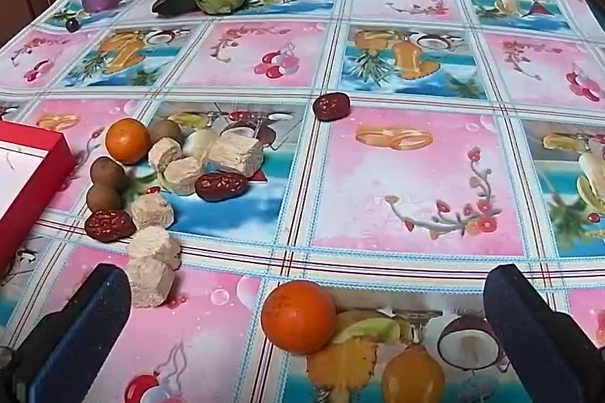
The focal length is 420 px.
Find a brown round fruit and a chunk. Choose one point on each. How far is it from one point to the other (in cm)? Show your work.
Brown round fruit: at (108, 173), depth ≈ 25.7 cm
Chunk: at (234, 152), depth ≈ 25.7 cm
Gap across the image ≈ 8.8 cm
Depth gap = 25.7 - 25.7 = 0.0 cm
Total distance = √(gap across the image² + depth gap²) = √(8.8² + 0.0²) = 8.8 cm
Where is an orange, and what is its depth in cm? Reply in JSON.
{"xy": [299, 310], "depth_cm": 17.0}
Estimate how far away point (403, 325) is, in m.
0.19
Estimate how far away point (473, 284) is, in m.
0.20
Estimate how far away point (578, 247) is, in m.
0.21
